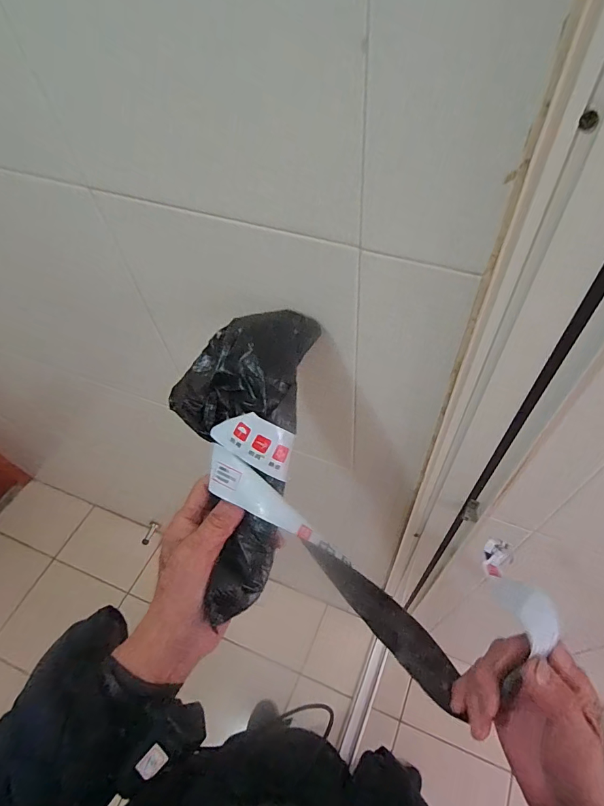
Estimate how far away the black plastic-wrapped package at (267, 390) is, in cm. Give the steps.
Edge pixels: (280, 310), (213, 627)
Physical size ≈ 26.8 cm
Size in pixels = √((280 - 213)² + (627 - 310)²) = 324 px
Focal length ≈ 420 px
Distance from the camera = focal length · physical size / size in pixels = 420 · 26.8 / 324 = 34.7 cm
